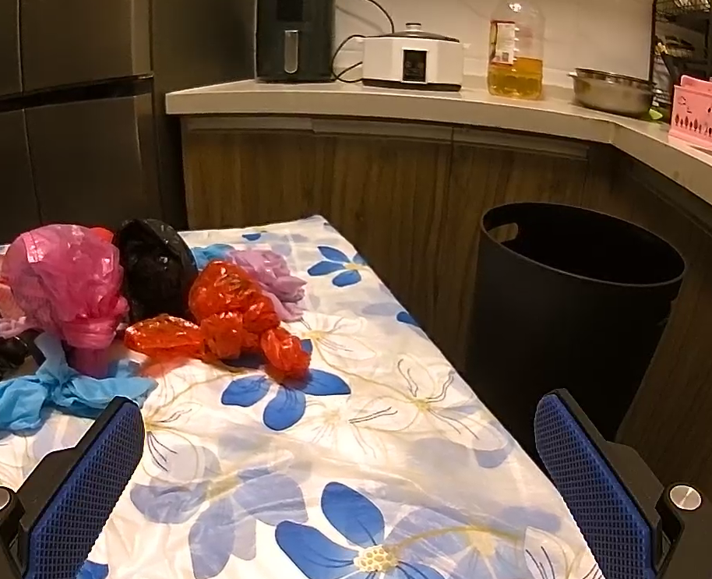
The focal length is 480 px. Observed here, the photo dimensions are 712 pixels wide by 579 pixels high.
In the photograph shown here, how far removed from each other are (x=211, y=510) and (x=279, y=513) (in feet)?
0.128

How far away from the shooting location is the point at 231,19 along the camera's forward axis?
3.907ft

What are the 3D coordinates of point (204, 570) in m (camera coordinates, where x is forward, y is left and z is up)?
(0.208, 0.077, -0.148)

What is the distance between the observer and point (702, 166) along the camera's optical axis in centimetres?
48.7

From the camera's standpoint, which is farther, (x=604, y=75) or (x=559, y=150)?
(x=604, y=75)

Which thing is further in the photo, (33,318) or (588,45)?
(588,45)

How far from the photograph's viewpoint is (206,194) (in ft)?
3.505

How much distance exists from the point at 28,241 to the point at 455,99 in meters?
0.818

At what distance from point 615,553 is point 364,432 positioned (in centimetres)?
23.9

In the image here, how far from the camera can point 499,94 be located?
115.2cm

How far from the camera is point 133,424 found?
10.3 centimetres

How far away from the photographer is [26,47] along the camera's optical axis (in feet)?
2.664

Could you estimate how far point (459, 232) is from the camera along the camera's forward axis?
101.2 centimetres

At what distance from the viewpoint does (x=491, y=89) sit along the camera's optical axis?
46.16 inches

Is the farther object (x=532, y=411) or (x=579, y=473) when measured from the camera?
(x=532, y=411)

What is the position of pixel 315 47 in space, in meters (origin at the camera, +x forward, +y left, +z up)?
(1.168, 0.108, 0.655)

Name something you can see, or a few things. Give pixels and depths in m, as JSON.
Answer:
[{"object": "counter", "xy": [424, 104], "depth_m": 0.885}, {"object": "table", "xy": [346, 474], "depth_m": 0.270}, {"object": "blue gloves", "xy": [42, 396], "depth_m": 0.265}, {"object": "black trash bin", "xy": [572, 302], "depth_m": 0.364}, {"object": "pink bag", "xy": [65, 279], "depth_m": 0.269}]

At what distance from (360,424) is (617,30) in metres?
1.509
